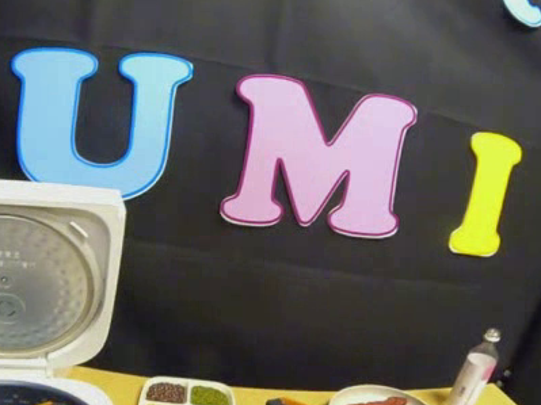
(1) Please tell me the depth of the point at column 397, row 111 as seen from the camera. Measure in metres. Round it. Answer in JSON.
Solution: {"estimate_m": 0.80}
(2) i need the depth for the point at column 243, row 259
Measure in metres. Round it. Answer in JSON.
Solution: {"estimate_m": 0.78}
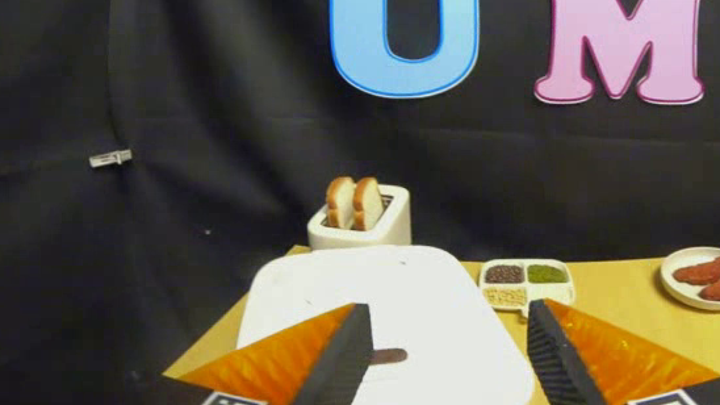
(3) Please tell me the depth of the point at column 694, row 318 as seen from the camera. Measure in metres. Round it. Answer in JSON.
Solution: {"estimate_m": 0.49}
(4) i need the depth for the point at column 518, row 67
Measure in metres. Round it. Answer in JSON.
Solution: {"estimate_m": 0.67}
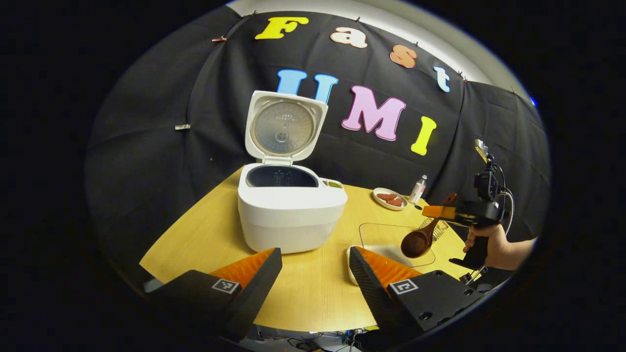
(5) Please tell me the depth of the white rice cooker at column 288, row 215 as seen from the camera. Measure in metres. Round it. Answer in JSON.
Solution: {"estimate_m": 0.27}
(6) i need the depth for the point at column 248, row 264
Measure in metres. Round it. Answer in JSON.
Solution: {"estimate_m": 0.10}
